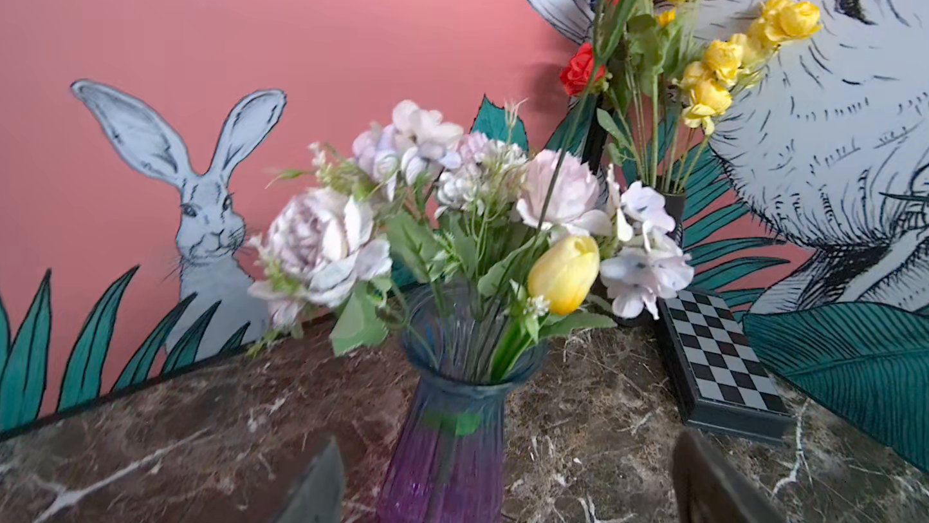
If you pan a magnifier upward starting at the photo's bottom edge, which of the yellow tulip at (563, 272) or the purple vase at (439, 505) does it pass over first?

The purple vase

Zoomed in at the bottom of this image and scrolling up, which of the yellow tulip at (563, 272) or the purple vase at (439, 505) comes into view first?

The purple vase

